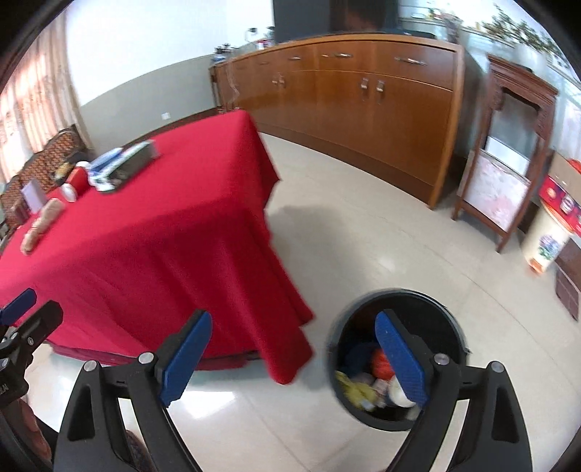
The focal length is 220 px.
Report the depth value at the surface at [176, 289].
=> 25.4 centimeters.
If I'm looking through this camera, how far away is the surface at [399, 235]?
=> 79.4 centimeters.
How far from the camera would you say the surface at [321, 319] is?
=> 59.2 centimeters.
